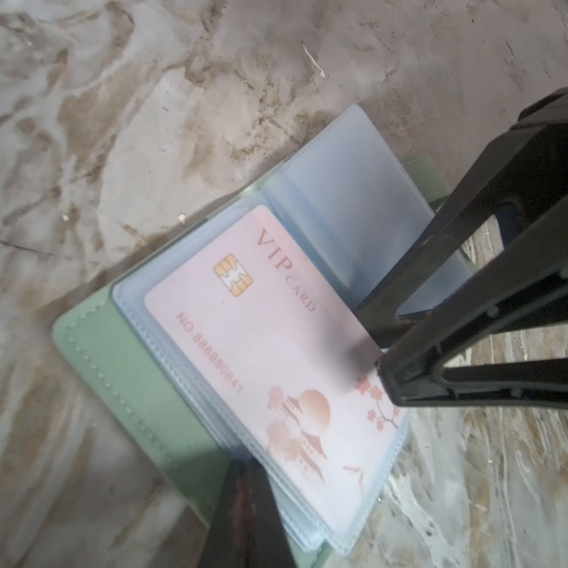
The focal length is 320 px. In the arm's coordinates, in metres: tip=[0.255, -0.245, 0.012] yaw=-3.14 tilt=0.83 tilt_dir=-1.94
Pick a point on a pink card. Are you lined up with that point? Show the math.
Pink card: pixel (264, 354)
Spot straight below the gripper: (233, 480)
Gap right in the image ≈ 0.005 m
Gap up in the image ≈ 0.035 m
Image right, in the arm's axes = (cos(yaw), sin(yaw)) = (cos(-3.14), sin(-3.14)) = (-1.000, -0.002)
Image up, in the arm's axes = (-sin(yaw), cos(yaw)) = (0.002, -1.000)
Move = gap right * image right + gap up * image up = 0.005 * (-1.000, -0.002) + 0.035 * (0.002, -1.000) = (-0.005, -0.035) m
Target = tip + move = (0.255, -0.245) + (-0.005, -0.035) = (0.250, -0.280) m
Length of the move = sqrt((-0.005)^2 + (-0.035)^2) = 0.035 m
Lined up (within 0.02 m)? 0.035 >= 0.02, so no
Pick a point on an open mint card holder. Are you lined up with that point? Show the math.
Open mint card holder: pixel (116, 354)
Spot straight below the gripper: (233, 480)
Gap right in the image ≈ -0.037 m
Gap up in the image ≈ 0.034 m
Image right, in the arm's axes = (cos(yaw), sin(yaw)) = (cos(-3.14), sin(-3.14)) = (-1.000, -0.002)
Image up, in the arm's axes = (-sin(yaw), cos(yaw)) = (0.002, -1.000)
Move = gap right * image right + gap up * image up = -0.037 * (-1.000, -0.002) + 0.034 * (0.002, -1.000) = (0.037, -0.034) m
Target = tip + move = (0.255, -0.245) + (0.037, -0.034) = (0.292, -0.279) m
Length of the move = sqrt(0.037^2 + (-0.034)^2) = 0.050 m
Lined up (within 0.02 m)? 0.050 >= 0.02, so no
